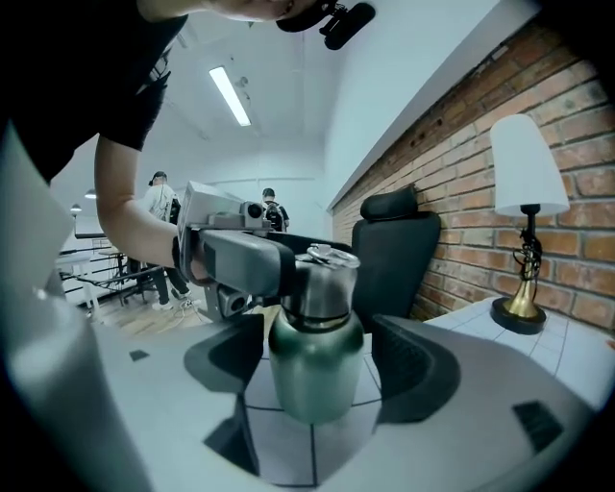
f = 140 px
Question: Depth of the lid at pixel (322, 279) from the viewer, in feet?
Answer: Roughly 0.2 ft

Question: What's the distance from my viewpoint to point (297, 135), in feet?
Answer: Roughly 10.1 ft

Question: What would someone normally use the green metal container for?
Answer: carrying drinks

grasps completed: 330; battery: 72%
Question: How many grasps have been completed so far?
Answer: 330 grasps

Question: Between point (304, 194) and the bottle at pixel (315, 370), what's the distance, in feet?
Answer: Roughly 10.7 ft

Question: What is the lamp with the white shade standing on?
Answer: a white tiled surface

Question: Tell me how far into the scene point (304, 194) sits, measured from the camera. In feet, please.
Answer: Roughly 10.2 ft

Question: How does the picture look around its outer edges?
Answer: The corners are dark and the view is curved, as if through a fisheye lens.

